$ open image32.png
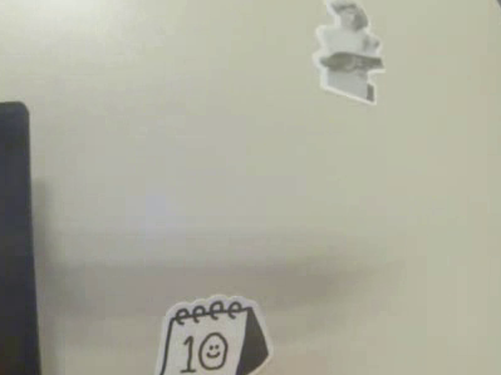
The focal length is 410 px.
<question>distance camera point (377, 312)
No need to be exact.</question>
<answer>The photo places point (377, 312) at a depth of 7 inches.</answer>
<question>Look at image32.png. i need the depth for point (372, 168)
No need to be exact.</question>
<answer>The distance between the lens and point (372, 168) is 7 inches.</answer>
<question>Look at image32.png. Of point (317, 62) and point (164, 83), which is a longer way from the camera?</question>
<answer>Comparing how far point (317, 62) and point (164, 83) are from the camera, the farther is point (317, 62).</answer>
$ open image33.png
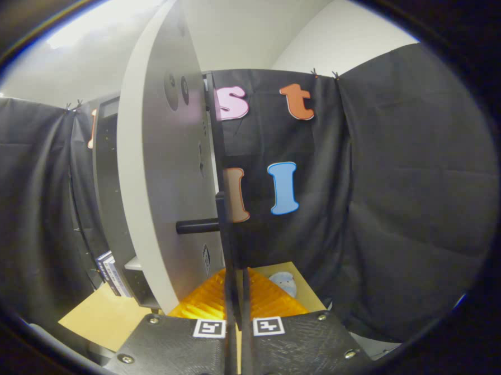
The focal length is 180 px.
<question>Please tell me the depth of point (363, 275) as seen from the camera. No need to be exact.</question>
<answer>From where the picture was taken, point (363, 275) is about 36 inches away.</answer>
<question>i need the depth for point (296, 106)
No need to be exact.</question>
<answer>The z-distance from the camera to point (296, 106) is 40 inches.</answer>
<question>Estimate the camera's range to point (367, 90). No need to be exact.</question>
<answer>Point (367, 90) has a depth from the camera of 31 inches.</answer>
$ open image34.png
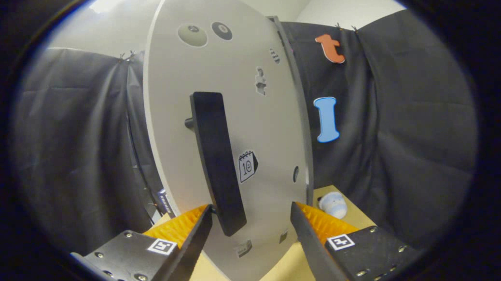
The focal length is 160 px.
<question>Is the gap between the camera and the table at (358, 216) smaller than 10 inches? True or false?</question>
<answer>false</answer>
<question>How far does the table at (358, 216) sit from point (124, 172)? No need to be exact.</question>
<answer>distance from point (124, 172) to the table at (358, 216) is roughly 58 inches</answer>
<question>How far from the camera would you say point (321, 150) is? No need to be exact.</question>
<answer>The distance from the camera to point (321, 150) is 40 inches.</answer>
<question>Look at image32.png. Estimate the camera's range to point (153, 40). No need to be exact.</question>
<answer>The camera sees point (153, 40) at a depth of 6 inches.</answer>
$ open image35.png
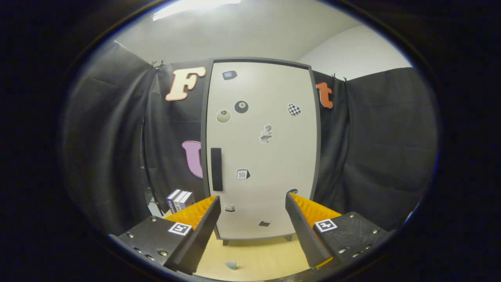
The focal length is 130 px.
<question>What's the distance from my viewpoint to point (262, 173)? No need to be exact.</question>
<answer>Measured from the camera, point (262, 173) is 16 inches away.</answer>
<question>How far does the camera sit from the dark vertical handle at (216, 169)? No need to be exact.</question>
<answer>The distance from the camera to the dark vertical handle at (216, 169) comes out to 15 inches.</answer>
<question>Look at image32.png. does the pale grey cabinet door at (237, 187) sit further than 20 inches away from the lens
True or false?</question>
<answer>false</answer>
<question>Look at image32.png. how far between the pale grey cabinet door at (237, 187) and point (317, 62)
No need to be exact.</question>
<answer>The 3D distance between the pale grey cabinet door at (237, 187) and point (317, 62) comes to 3 inches.</answer>
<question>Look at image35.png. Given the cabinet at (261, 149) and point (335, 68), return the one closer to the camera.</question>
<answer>Looking at the cabinet at (261, 149) and point (335, 68), what sits nearer the lens is the cabinet at (261, 149).</answer>
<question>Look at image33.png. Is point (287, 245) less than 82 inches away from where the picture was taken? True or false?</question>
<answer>true</answer>
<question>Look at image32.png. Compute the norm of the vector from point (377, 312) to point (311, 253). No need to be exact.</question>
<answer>A string stretched from point (377, 312) to point (311, 253) would measure 2 inches.</answer>
